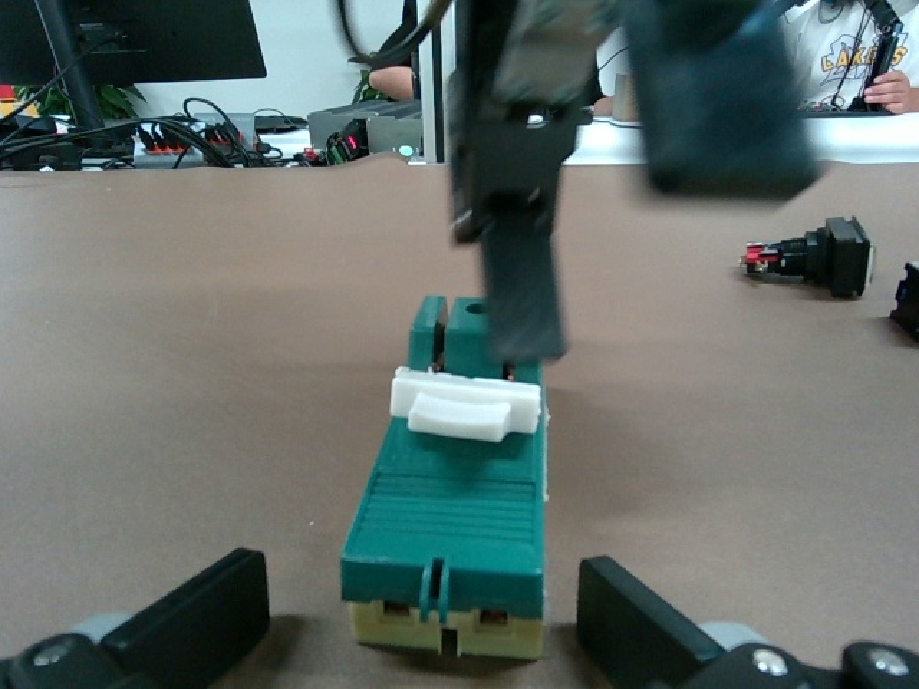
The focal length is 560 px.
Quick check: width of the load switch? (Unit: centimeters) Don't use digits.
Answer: Four centimetres.
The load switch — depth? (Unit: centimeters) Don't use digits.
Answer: Thirteen centimetres.
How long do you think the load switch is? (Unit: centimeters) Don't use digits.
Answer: Ten centimetres.
